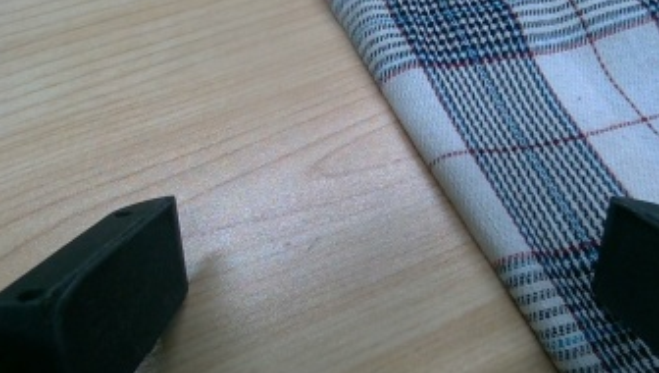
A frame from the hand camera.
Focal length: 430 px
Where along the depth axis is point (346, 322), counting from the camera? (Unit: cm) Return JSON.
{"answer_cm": 9.4}

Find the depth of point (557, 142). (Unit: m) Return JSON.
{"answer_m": 0.110}

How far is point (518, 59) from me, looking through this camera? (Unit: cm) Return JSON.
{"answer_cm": 12.0}

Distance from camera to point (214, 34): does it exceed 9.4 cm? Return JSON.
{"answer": true}

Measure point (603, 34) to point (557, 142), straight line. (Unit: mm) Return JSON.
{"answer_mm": 41}

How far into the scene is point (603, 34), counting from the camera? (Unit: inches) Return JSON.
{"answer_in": 4.8}

